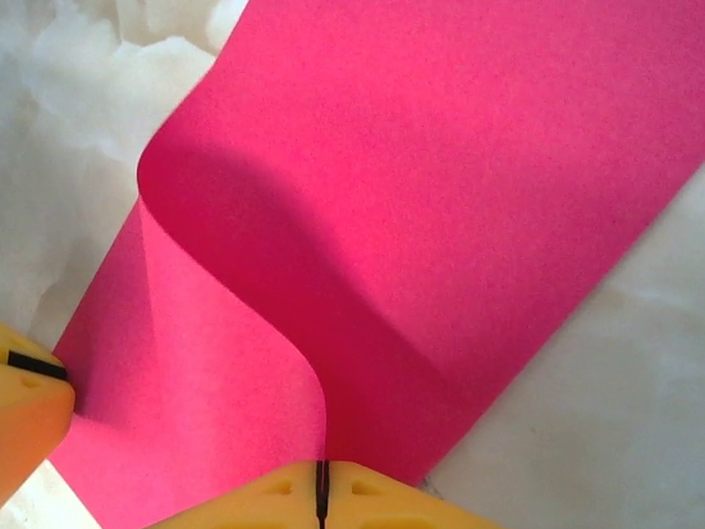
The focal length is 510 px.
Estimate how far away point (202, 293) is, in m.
0.117
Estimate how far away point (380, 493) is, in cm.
7.6
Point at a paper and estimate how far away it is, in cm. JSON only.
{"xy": [404, 183], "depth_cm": 10.1}
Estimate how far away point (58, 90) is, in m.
0.140
